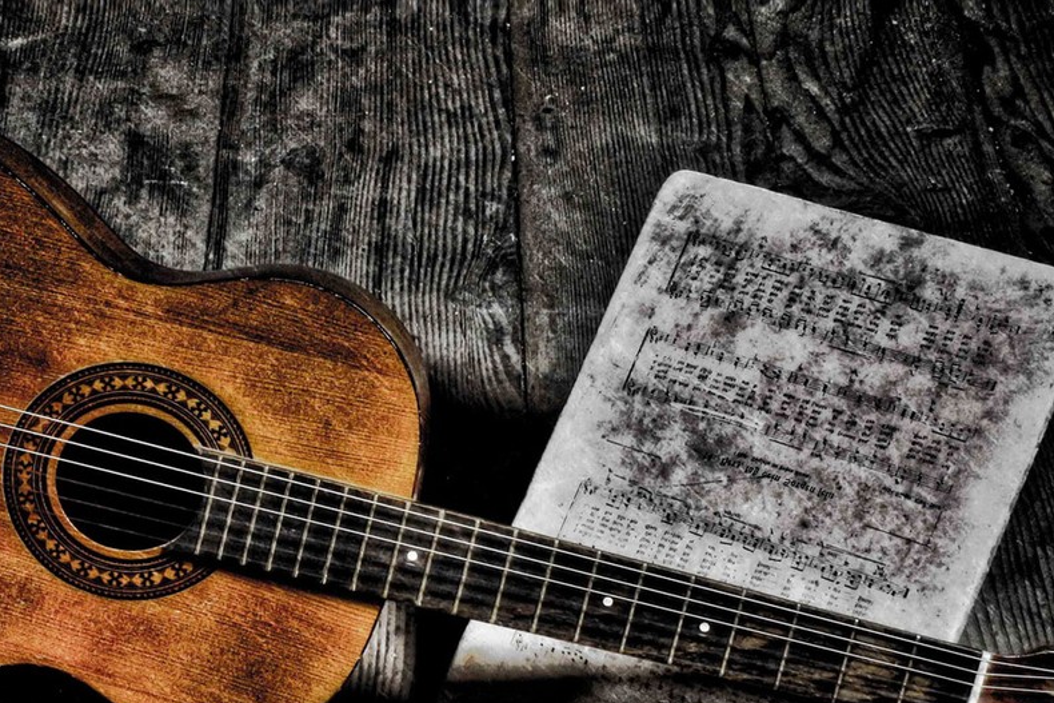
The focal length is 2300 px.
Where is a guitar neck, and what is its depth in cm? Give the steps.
Location: (574, 592)
Edges: (202, 508), (977, 688)
Size in pixels = sqrt((977 - 202)**2 + (688 - 508)**2) = 796 px
True size ~ 42.8 cm
Distance from the camera = focal length * true size / size in pixels = 2300 * 42.8 / 796 = 123.7 cm
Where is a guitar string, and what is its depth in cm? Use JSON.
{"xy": [813, 646], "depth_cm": 123.3}
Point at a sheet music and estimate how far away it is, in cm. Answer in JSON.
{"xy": [778, 483], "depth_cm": 139.0}
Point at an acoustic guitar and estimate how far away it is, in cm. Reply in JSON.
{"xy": [143, 475], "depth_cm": 126.1}
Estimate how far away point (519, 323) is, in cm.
151.4
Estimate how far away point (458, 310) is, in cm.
152.4
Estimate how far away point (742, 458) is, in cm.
140.1
